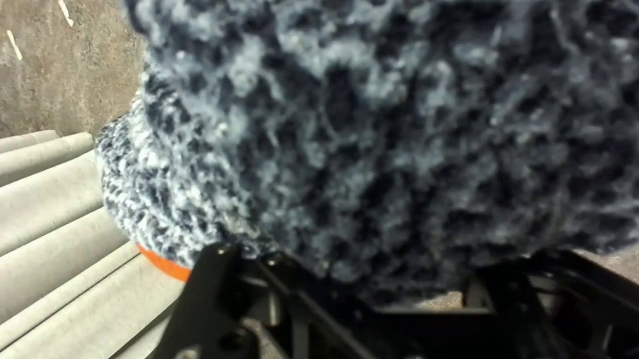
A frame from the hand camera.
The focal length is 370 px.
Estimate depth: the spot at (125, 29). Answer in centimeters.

146.2 centimeters

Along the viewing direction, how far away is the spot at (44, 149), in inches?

54.4 inches

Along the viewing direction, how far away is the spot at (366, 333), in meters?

0.079 meters

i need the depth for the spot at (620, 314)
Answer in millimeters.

93 millimeters

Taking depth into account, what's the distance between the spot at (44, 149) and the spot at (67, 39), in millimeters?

553 millimeters

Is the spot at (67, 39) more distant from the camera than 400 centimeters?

no

